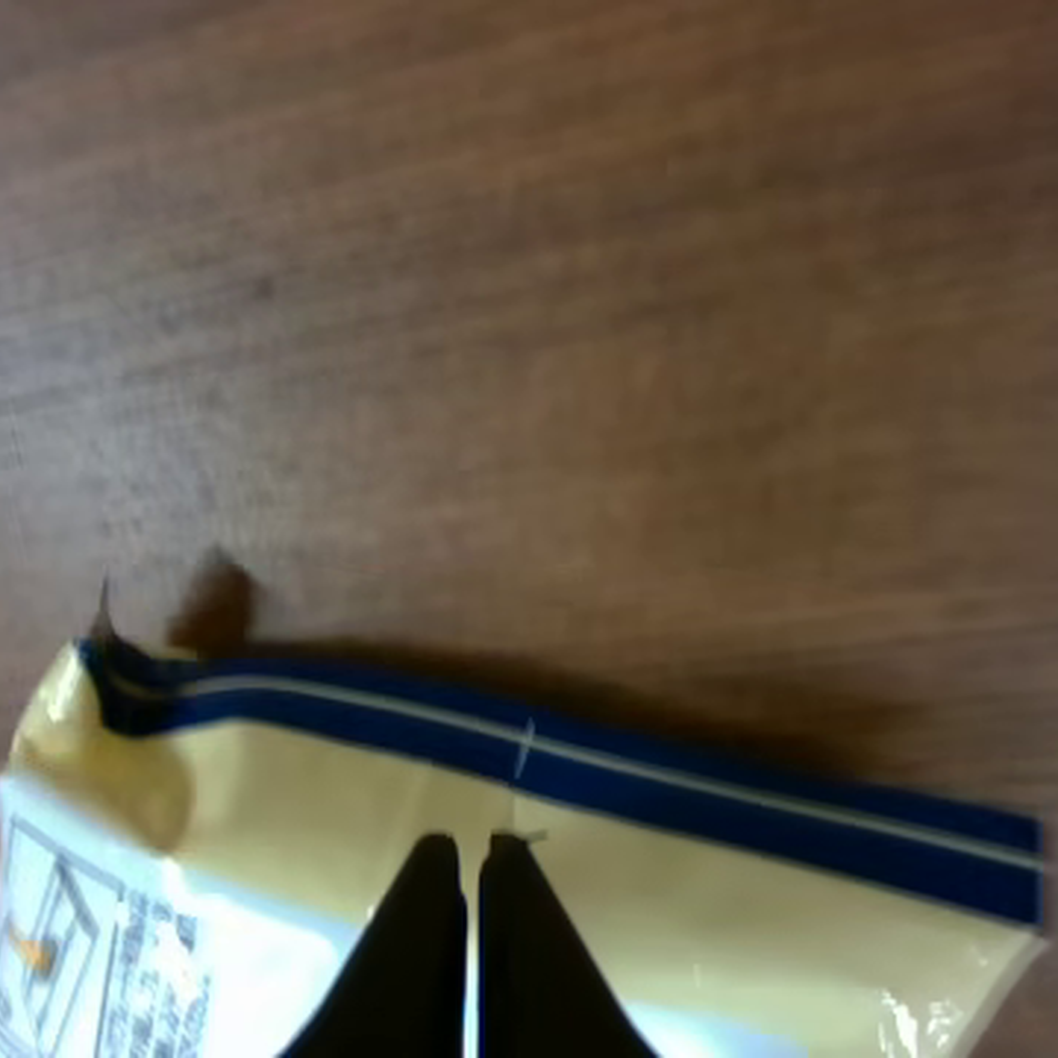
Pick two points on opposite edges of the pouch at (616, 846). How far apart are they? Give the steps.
Actual size ~ 14.7 cm
Edges: (1, 846), (1038, 846)
Size in pixels = 1038 - 1 = 1037 px
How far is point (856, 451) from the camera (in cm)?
11.8
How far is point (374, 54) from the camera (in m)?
0.125
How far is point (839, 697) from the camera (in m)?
0.122
